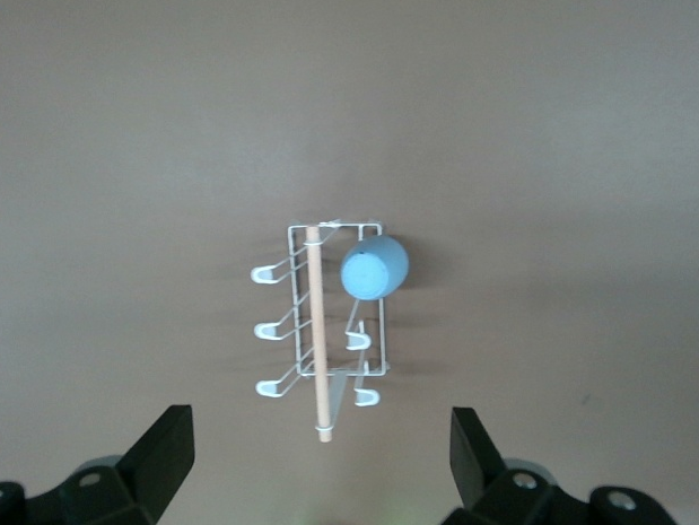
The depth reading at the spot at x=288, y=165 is 627 millimetres.
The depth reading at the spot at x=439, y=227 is 619 millimetres.
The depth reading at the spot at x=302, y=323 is 666 millimetres.
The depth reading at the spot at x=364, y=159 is 614 millimetres.
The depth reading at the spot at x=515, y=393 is 649 millimetres.
